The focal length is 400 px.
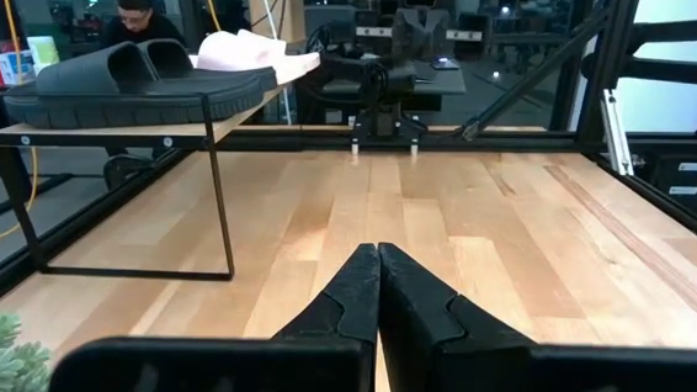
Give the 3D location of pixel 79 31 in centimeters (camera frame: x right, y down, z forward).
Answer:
(-189.3, -115.7, 271.9)

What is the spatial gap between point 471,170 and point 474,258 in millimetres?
257

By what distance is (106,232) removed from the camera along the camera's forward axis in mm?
473

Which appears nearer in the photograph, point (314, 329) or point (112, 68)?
point (314, 329)

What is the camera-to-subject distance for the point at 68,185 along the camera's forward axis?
9.306 feet

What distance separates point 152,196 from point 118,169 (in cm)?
10.9

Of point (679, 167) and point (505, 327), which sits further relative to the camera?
point (679, 167)

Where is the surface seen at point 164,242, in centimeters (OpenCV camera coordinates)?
(-21.1, 5.3, 45.1)

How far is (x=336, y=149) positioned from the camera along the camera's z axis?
75.1 centimetres

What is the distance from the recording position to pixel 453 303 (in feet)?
0.228

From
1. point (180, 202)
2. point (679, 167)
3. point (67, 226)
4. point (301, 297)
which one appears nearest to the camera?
point (301, 297)

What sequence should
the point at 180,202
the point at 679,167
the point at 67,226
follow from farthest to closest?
the point at 679,167 > the point at 180,202 > the point at 67,226

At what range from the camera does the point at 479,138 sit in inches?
29.23

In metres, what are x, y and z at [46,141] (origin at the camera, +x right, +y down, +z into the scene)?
(-0.260, -0.047, 0.333)

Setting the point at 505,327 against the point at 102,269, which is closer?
the point at 505,327

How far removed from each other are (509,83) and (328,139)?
340mm

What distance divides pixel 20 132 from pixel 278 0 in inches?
33.85

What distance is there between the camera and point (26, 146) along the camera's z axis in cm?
33.6

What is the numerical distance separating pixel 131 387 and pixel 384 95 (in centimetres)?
68.9

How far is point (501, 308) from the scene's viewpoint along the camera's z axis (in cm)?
34.5

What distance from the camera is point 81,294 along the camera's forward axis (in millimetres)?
366

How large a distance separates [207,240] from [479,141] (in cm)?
51.1

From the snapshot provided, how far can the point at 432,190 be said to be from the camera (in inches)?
22.57
